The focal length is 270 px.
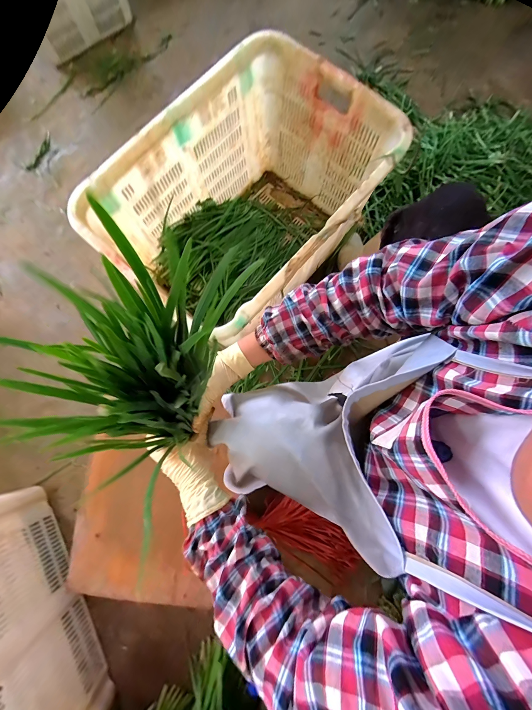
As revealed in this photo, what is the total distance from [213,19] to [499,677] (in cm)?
164.4

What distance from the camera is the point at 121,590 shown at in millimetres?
524

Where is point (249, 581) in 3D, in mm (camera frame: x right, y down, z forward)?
(-18, 243, 290)

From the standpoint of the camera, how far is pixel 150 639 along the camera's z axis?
0.714 metres

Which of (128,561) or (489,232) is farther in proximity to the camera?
(128,561)

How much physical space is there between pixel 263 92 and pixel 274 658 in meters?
1.068

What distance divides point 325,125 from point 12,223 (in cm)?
103.1

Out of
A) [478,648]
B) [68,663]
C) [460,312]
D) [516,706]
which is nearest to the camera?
[516,706]

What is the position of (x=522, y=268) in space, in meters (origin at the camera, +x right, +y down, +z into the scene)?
(0.183, -0.061, 0.193)

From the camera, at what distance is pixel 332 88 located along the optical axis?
24.68 inches

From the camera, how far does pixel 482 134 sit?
81.9 cm

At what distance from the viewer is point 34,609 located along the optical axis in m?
0.589

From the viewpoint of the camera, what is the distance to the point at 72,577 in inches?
20.52

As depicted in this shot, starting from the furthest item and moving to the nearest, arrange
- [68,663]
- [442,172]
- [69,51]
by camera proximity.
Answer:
[69,51], [442,172], [68,663]

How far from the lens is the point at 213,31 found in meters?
0.970

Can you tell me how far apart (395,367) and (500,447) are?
0.841 ft

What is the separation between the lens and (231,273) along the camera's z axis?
0.814 metres

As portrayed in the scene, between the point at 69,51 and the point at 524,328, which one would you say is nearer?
the point at 524,328

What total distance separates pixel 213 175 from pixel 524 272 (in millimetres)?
837

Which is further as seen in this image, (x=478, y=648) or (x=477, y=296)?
(x=477, y=296)

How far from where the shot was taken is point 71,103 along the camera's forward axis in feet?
3.182

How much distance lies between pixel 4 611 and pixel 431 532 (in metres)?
0.814

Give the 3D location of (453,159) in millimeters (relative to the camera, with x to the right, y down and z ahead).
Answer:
(546, -569, 786)
